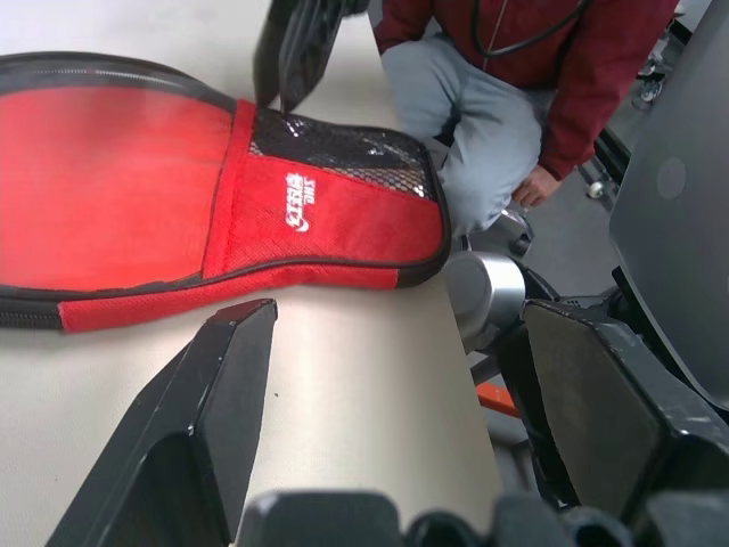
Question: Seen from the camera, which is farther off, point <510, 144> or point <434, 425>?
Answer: Point <510, 144>, by depth.

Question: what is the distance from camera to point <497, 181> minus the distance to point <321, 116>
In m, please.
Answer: 0.651 m behind.

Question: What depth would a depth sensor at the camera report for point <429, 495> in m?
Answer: The depth is 0.171 m.

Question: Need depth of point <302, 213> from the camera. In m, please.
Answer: 0.216 m from the camera.

